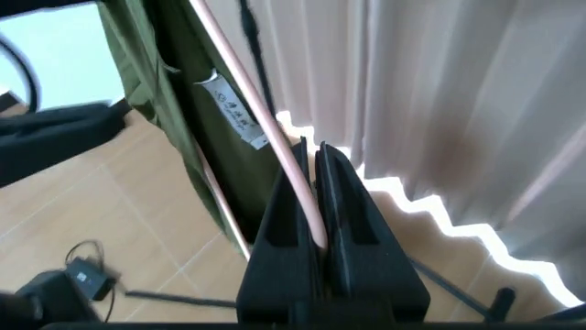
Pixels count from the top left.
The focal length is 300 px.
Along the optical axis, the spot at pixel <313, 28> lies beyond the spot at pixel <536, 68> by nine inches.
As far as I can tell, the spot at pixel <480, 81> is twenty-four inches from the camera.
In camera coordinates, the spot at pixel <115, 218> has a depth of fifty-four inches.
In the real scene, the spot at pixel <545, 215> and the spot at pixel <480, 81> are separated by seventeen inches, point to point.
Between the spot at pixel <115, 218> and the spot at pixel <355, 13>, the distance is fifty-three inches.
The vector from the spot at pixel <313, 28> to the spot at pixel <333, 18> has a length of three inches.
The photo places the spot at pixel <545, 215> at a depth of thirty-one inches.
